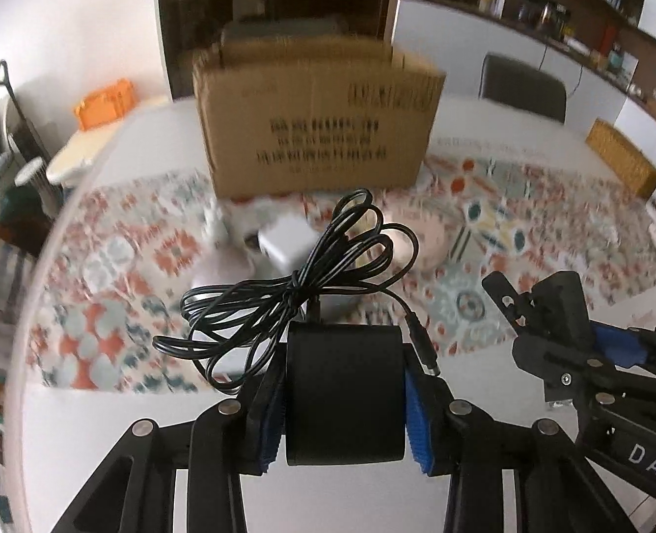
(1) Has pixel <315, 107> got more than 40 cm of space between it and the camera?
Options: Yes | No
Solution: No
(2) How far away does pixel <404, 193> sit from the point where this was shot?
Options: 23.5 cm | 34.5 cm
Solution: 34.5 cm
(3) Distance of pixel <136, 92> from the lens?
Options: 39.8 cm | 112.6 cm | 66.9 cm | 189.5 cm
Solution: 112.6 cm
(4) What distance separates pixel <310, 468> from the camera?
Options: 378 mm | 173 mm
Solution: 173 mm
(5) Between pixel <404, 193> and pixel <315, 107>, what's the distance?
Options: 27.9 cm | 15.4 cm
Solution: 15.4 cm
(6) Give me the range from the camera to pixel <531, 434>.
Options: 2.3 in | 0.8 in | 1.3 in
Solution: 2.3 in
